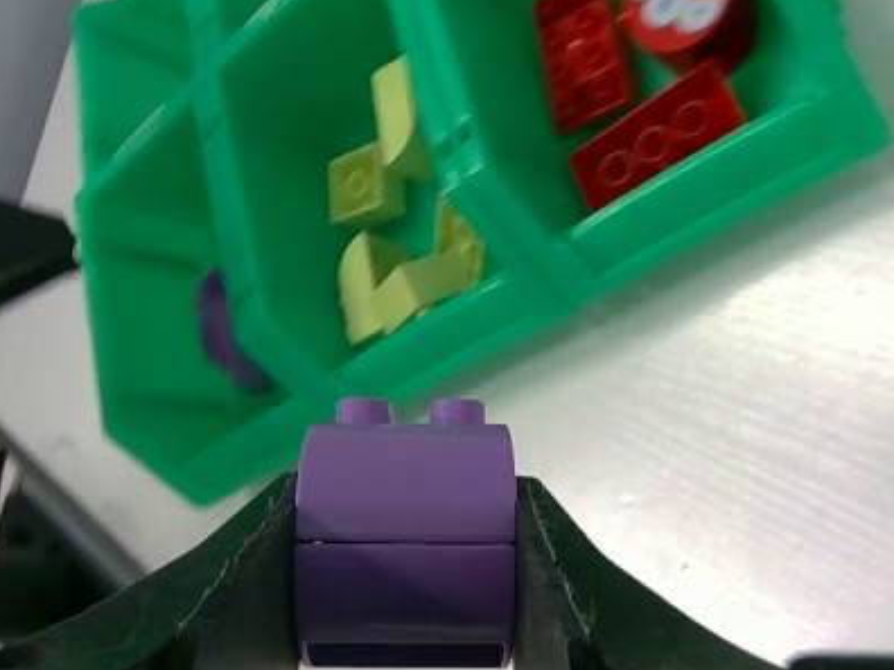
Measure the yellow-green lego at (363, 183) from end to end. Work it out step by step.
True size ≈ 3.7 cm
Edge pixels: (359, 149), (370, 225)
Size in pixels = √((370 − 359)² + (225 − 149)²) = 77 px
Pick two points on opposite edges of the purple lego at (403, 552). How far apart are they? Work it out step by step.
True size ≈ 3.7 cm
Edge pixels: (402, 664), (406, 424)
Size in pixels = √((406 − 402)² + (664 − 424)²) = 240 px
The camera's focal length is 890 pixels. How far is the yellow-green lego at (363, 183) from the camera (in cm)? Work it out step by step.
Depth = focal length × true size ÷ size in pixels = 890 × 3.7 ÷ 77 = 42.8 cm
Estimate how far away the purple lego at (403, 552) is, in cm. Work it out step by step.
Depth = focal length × true size ÷ size in pixels = 890 × 3.7 ÷ 240 = 13.7 cm
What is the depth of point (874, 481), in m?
0.282
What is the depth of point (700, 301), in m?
0.329
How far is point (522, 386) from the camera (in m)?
0.377
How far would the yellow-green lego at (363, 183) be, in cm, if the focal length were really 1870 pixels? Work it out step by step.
Depth = focal length × true size ÷ size in pixels = 1870 × 3.7 ÷ 77 = 89.9 cm
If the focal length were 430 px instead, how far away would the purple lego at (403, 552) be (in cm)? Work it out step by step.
Depth = focal length × true size ÷ size in pixels = 430 × 3.7 ÷ 240 = 6.6 cm
